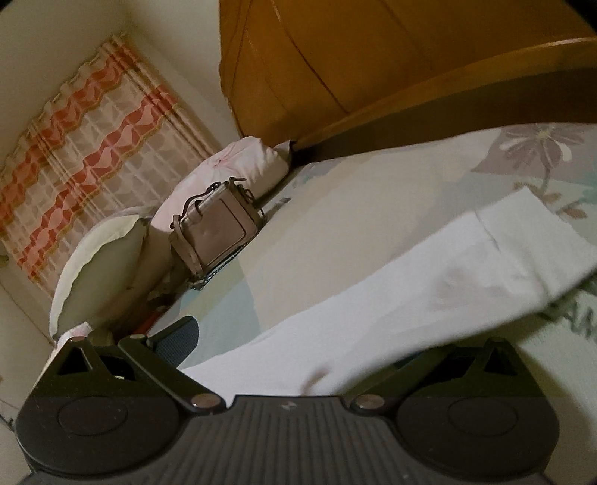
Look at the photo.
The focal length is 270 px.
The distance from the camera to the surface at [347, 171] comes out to 0.447 m.
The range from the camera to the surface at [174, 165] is 2.168 m.
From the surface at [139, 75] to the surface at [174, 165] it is 0.977 m.
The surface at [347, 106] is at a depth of 0.447 m.
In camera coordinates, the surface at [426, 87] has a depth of 0.240 m.
